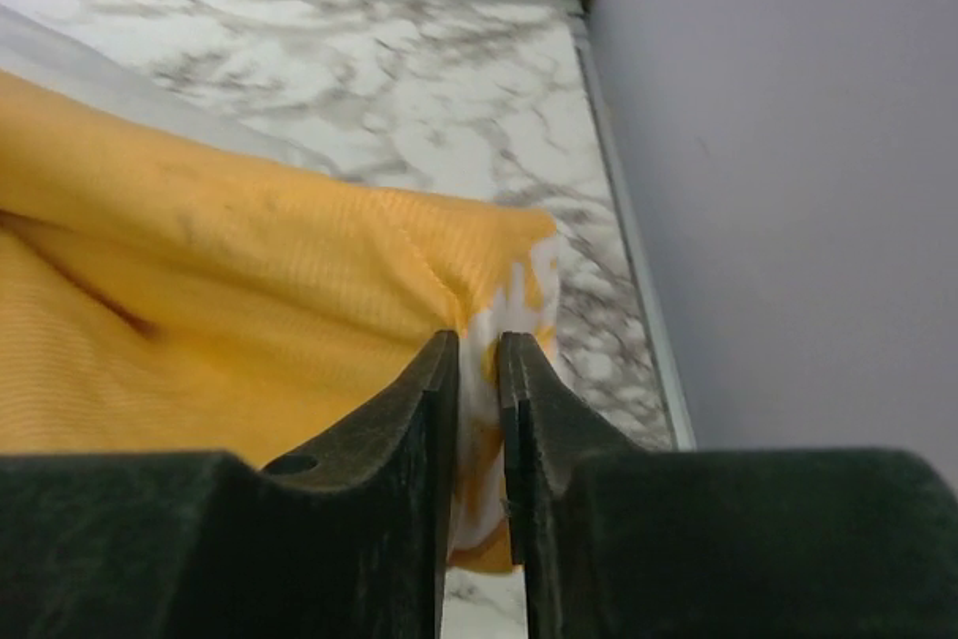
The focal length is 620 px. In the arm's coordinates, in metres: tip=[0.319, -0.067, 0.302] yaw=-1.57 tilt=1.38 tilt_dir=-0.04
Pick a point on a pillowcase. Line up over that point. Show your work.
Pillowcase: at (207, 279)
Going straight down, the gripper lands at: (480, 341)
Error right in the picture ≈ -0.070 m
Error up in the picture ≈ 0.021 m
Picture right, in the arm's axes = (cos(yaw), sin(yaw)) = (cos(-1.57), sin(-1.57)) = (0.001, -1.000)
Picture up, in the arm's axes = (-sin(yaw), cos(yaw)) = (1.000, 0.001)
Move = error right × picture right + error up × picture up = -0.070 × (0.001, -1.000) + 0.021 × (1.000, 0.001) = (0.021, 0.070) m
Goal = tip + move = (0.319, -0.067) + (0.021, 0.070) = (0.340, 0.003) m
Length of the move = √(0.021² + 0.070²) = 0.073 m
Lined up before moving (within 0.02 m)? 0.073 ≥ 0.02, so no
